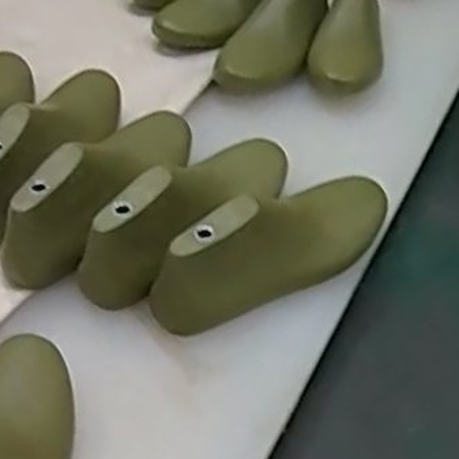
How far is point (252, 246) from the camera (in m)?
0.619
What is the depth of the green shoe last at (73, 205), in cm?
69.7
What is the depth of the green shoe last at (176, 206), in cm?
67.7
